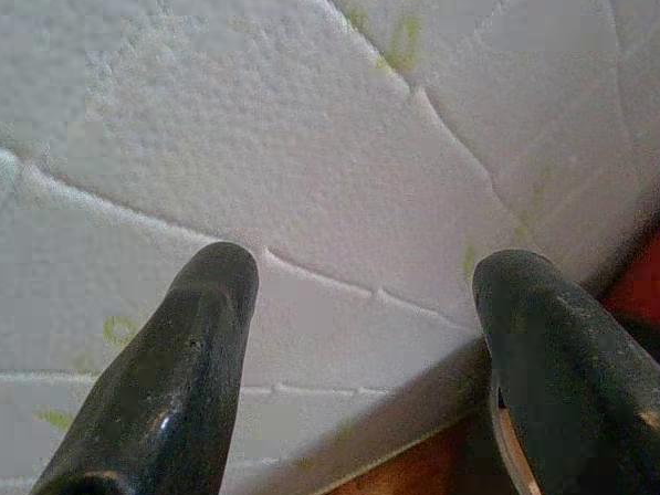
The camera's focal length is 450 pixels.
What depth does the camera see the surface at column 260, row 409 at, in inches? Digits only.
15.4
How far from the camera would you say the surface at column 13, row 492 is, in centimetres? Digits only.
29.9
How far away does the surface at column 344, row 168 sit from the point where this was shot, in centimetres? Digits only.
24.9
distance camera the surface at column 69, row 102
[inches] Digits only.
6.7
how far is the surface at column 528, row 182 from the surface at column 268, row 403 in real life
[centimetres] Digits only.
28.4
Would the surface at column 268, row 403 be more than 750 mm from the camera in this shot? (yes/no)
No
